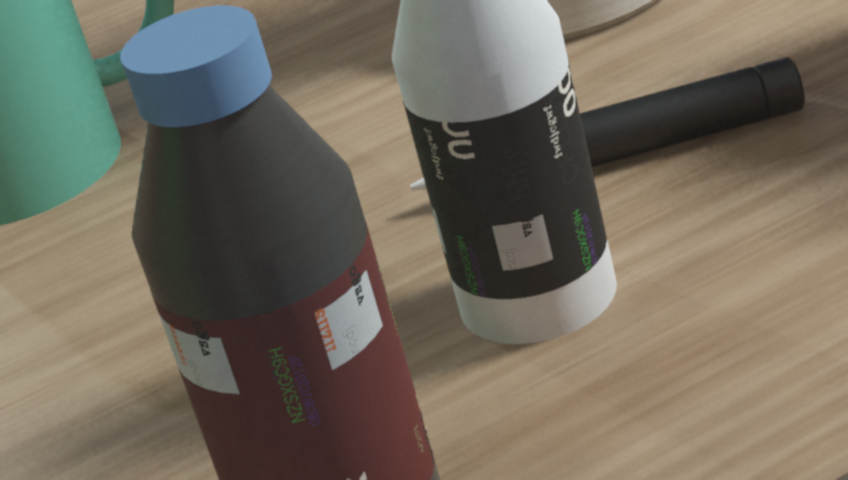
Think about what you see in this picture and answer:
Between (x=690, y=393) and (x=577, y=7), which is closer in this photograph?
(x=690, y=393)

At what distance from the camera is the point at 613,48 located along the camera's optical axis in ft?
2.27

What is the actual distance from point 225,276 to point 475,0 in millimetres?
114

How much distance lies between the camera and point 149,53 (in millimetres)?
435

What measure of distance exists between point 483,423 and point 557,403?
0.02 meters

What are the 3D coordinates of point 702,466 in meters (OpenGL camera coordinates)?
(0.068, -0.055, -0.496)

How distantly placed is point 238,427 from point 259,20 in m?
0.34

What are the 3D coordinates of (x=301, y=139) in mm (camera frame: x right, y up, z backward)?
(-27, 22, -445)

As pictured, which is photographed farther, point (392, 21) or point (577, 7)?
point (392, 21)

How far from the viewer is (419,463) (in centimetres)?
48.5

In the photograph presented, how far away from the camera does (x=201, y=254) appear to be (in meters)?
0.44

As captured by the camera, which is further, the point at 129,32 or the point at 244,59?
the point at 129,32

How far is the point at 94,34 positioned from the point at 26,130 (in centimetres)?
13.9

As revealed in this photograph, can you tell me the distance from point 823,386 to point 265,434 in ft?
0.48

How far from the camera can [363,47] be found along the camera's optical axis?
738mm

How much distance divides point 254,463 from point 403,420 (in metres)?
0.04

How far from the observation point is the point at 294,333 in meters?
0.45

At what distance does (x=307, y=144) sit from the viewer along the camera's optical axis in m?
0.45

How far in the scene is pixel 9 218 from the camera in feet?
2.25

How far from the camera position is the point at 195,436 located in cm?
55.6

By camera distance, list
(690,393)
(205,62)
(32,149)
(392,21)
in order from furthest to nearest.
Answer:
(392,21)
(32,149)
(690,393)
(205,62)

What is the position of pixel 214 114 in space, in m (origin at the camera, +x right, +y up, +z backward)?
(-0.044, 0.026, -0.430)

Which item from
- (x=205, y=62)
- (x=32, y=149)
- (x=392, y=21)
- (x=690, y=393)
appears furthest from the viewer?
(x=392, y=21)
